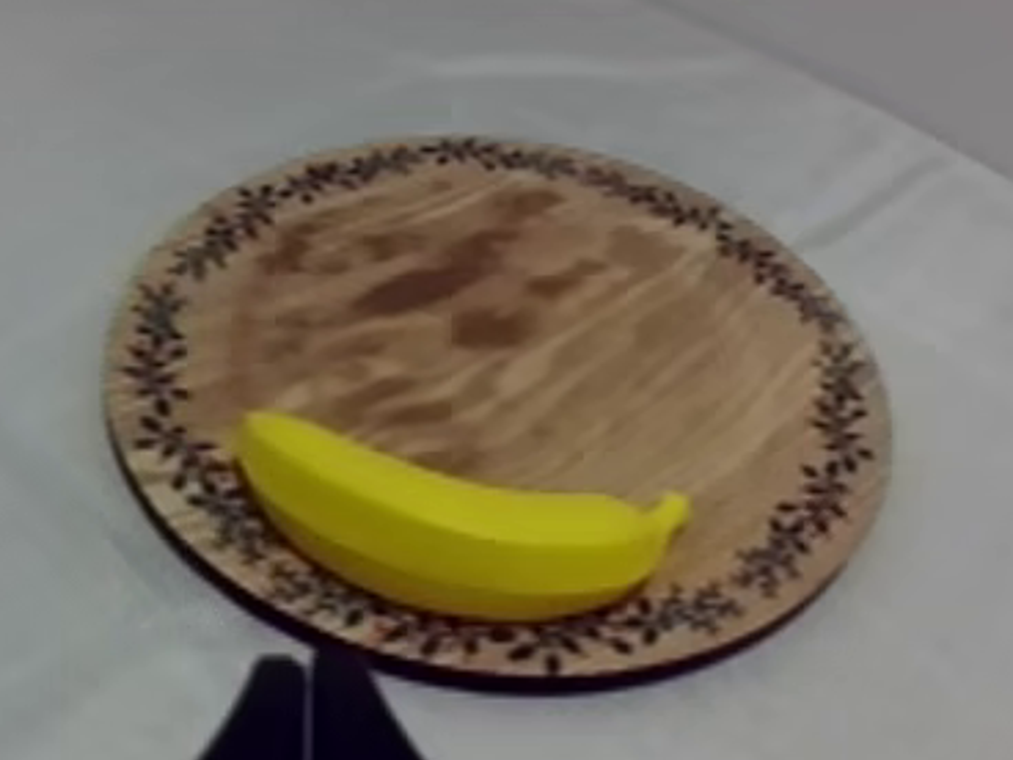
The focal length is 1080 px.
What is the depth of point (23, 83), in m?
0.568
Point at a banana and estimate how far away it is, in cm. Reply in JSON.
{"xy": [469, 549], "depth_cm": 29.6}
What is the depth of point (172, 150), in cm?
51.1
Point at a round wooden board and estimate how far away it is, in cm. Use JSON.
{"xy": [483, 298], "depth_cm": 43.2}
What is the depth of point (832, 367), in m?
0.394
